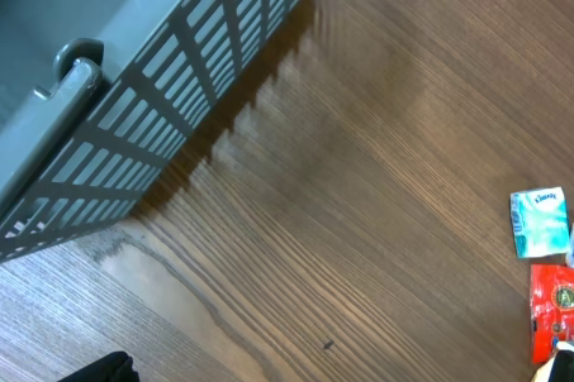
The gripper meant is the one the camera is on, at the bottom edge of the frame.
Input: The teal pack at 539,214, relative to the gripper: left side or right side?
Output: Right
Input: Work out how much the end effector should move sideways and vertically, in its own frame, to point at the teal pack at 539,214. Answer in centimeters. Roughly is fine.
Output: Right 21 centimeters, then down 11 centimeters
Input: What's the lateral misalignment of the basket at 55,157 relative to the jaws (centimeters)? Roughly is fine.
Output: Left 13 centimeters
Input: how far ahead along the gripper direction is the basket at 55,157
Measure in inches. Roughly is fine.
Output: 5 inches
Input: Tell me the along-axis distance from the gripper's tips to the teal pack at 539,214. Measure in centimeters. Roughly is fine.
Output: 33 centimeters
